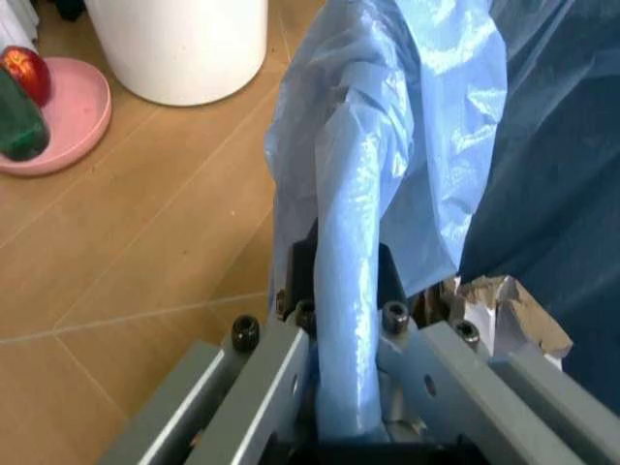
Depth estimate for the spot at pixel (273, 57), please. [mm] around 716 mm
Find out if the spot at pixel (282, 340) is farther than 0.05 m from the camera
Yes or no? yes
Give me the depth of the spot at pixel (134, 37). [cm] around 52.3 cm
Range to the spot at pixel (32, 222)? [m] around 0.475 m
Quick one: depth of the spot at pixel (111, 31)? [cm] around 53.1 cm
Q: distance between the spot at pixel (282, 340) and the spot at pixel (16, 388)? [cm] around 47.3 cm
